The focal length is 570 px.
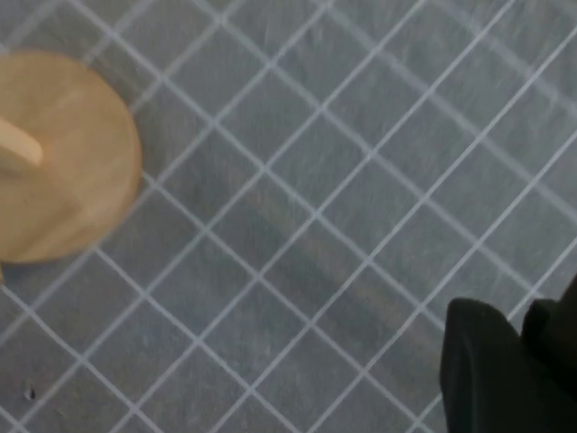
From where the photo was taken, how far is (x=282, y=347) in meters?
0.349

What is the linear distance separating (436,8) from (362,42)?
52 millimetres

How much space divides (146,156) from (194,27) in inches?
3.74

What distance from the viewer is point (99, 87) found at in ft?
1.217

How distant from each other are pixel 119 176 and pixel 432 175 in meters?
0.193

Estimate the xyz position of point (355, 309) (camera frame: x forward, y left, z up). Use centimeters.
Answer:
(34.9, -4.1, -5.7)

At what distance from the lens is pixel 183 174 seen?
0.374 m

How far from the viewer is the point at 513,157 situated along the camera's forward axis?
0.357m

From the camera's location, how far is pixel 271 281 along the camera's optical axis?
357 mm

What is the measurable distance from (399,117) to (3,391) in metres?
0.298

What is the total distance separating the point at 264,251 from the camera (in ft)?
1.183

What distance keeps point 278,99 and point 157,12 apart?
10.4 cm

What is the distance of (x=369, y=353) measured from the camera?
0.344 m

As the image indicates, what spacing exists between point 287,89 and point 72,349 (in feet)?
0.697

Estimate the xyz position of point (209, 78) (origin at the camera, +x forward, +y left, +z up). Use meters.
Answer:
(0.386, 0.052, 0.092)

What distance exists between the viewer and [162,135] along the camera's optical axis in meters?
0.380

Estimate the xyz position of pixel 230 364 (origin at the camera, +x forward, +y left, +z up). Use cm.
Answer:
(34.9, 3.5, -9.0)

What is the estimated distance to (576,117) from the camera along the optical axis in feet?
1.173
